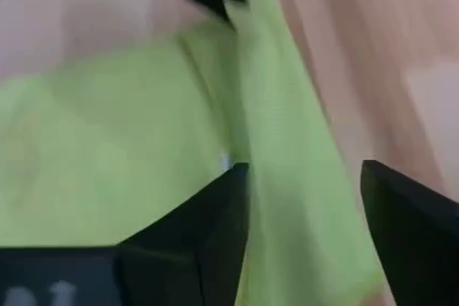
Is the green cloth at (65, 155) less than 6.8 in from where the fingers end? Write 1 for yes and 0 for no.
1
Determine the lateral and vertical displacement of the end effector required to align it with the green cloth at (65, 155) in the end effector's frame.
4.4 in to the left, 0.9 in down
